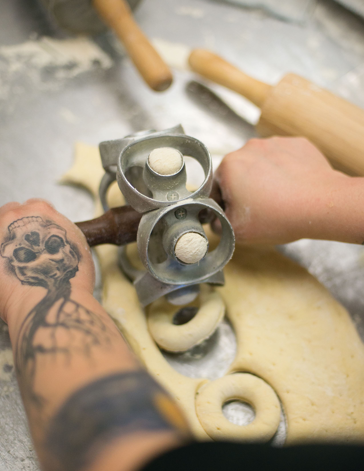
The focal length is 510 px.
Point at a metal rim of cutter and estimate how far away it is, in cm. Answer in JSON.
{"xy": [171, 263], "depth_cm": 44.7}
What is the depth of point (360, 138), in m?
0.551
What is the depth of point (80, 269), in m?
0.424
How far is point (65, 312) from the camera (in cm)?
37.1
